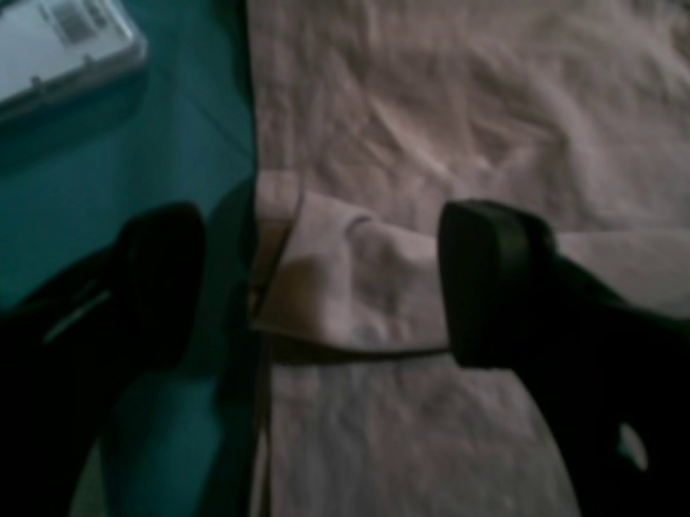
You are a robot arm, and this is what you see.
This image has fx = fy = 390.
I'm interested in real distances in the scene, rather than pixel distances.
- Distance, point 589,198 to point 420,197?
- Approximately 8.5 cm.
- Is point 341,440 further away from the camera than point 185,111? (yes/no)
- No
- How far back from the lens is point 97,69?
- Point 97,69 sits about 17.1 cm away.
- I'm trying to figure out how much farther back point 589,198 is than point 307,371. Any idea?
- Around 3.3 cm, I think.
